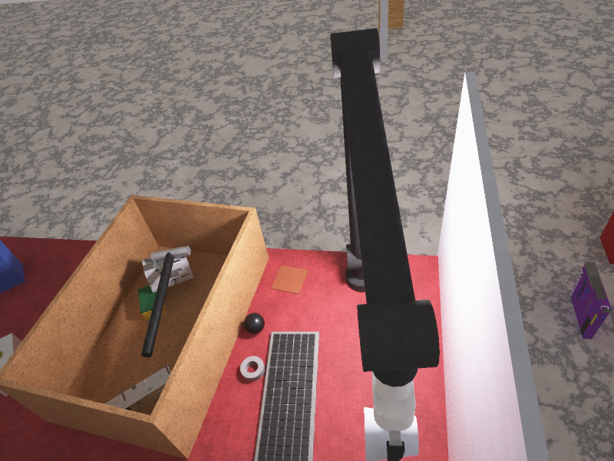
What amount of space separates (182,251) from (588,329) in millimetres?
1514

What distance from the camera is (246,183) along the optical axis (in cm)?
263.3

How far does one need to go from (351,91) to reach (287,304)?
0.741 meters

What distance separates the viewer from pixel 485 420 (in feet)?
2.038

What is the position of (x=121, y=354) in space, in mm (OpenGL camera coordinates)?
(-507, -339, -1230)

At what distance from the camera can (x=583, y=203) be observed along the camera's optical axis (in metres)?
2.226

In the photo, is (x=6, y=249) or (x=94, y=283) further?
(x=6, y=249)

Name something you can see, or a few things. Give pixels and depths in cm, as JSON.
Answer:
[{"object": "hammer", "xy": [160, 294], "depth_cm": 117.8}, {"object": "tile", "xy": [289, 280], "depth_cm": 133.9}, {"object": "ball", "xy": [254, 323], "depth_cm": 119.2}]

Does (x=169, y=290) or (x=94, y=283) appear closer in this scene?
(x=94, y=283)

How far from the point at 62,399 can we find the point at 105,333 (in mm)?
373

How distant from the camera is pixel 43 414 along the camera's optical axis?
1.074 m

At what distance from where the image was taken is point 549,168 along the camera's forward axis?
2427mm

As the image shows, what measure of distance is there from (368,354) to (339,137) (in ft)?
8.142

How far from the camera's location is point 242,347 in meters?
1.205

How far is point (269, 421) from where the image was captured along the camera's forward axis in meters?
1.046

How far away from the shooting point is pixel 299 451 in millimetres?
993

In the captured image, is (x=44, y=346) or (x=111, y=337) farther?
(x=111, y=337)

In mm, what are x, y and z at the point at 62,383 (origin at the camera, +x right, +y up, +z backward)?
(-626, -392, -1151)
